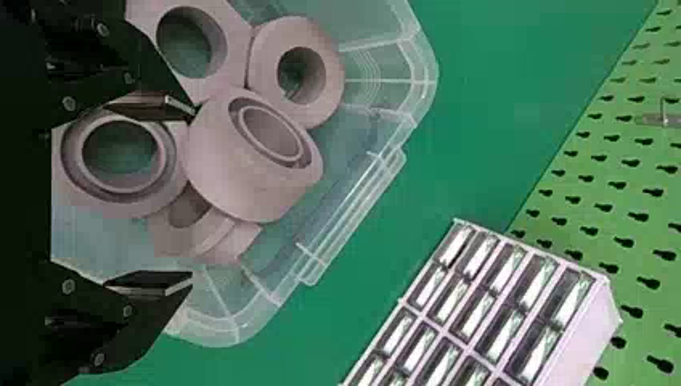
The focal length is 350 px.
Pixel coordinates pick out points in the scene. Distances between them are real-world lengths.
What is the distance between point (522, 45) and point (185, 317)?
614mm

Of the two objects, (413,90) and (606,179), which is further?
(606,179)

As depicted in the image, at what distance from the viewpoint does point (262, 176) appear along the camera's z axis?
22.7 centimetres

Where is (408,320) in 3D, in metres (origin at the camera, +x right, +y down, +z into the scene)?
(0.099, 0.186, 0.516)

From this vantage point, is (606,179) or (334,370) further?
(606,179)

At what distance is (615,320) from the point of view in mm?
472

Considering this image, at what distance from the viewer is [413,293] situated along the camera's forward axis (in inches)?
21.29

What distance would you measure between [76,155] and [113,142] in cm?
5.1

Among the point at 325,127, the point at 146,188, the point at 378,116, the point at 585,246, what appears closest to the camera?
the point at 146,188

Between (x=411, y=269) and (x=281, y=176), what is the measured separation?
0.381 m

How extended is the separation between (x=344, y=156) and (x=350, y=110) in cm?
5.8

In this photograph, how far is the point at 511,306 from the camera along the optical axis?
0.445 metres

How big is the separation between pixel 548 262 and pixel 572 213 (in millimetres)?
236

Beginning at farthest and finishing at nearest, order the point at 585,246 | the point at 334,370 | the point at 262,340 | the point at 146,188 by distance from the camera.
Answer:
1. the point at 585,246
2. the point at 334,370
3. the point at 262,340
4. the point at 146,188

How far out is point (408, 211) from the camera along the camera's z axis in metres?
0.520

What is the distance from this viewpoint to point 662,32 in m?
0.721

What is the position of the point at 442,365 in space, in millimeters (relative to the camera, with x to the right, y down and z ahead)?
(132, 222, 452)

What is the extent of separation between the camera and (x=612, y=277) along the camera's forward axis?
527 millimetres

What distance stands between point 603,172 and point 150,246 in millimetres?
725

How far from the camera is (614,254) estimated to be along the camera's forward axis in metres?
0.542

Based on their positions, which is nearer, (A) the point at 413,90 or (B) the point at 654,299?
(A) the point at 413,90

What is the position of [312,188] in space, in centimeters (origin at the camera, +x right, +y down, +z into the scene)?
(-2.7, -0.7, 31.6)

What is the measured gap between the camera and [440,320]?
0.488 m
